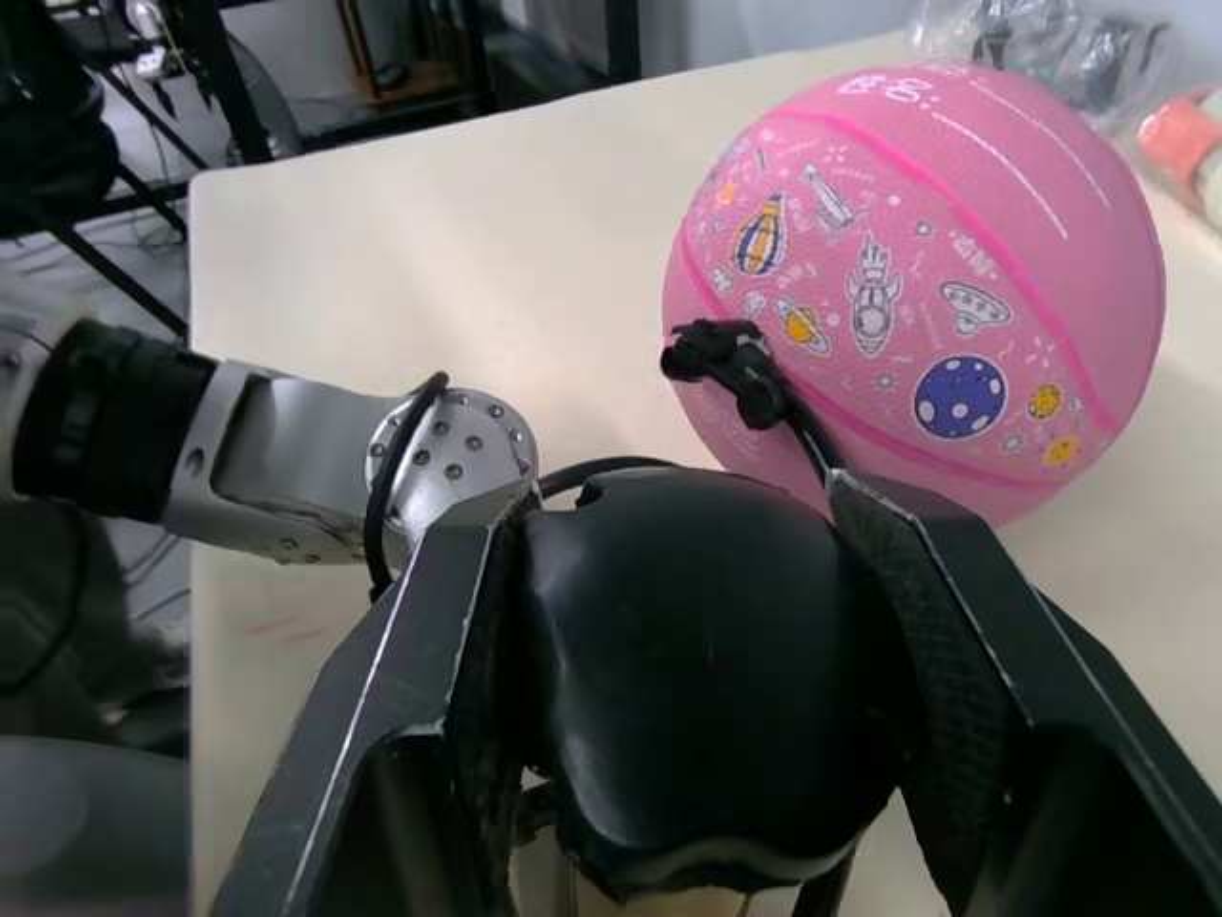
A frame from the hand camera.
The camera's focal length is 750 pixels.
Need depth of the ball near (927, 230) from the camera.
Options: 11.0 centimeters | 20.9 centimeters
20.9 centimeters
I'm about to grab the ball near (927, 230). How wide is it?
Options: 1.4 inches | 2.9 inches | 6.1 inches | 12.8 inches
6.1 inches
